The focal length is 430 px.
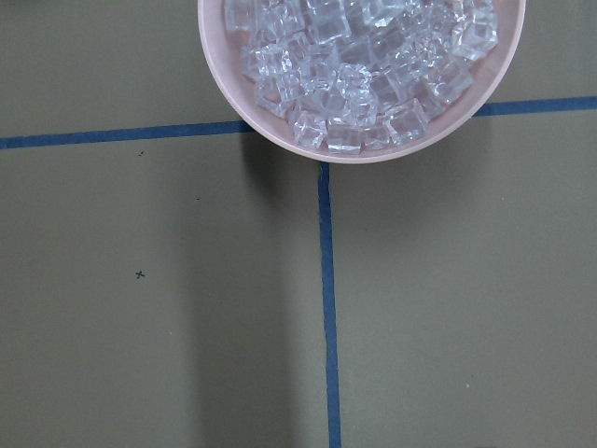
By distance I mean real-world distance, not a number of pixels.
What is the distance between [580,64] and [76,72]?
43.0cm

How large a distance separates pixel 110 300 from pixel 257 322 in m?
0.14

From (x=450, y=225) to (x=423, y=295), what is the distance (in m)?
0.06

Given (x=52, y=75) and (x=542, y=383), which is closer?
(x=542, y=383)

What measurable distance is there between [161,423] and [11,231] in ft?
0.73

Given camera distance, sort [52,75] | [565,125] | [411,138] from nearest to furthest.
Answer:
[411,138] < [565,125] < [52,75]

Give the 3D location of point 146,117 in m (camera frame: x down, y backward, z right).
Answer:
(-0.093, -0.382, -0.135)

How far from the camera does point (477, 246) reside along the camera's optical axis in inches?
14.13

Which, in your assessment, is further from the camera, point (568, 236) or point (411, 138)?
point (568, 236)

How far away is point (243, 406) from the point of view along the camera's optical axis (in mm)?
379

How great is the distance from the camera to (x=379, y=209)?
1.198 feet

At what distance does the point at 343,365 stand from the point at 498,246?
16.4 centimetres

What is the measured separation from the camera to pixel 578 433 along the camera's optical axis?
0.35m

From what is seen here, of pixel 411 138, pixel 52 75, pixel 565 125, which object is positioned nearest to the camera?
pixel 411 138

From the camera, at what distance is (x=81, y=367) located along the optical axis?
392 mm

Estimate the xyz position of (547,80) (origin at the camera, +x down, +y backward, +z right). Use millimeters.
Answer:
(-116, -351, 202)

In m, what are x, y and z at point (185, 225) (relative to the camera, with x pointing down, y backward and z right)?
(0.002, -0.381, -0.101)

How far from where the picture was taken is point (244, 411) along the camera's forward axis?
37.9 cm

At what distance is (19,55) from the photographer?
1.285ft

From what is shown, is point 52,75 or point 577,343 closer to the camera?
point 577,343

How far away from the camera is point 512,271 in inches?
14.04

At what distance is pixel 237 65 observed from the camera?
312mm

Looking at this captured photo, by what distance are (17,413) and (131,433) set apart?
11.1 centimetres
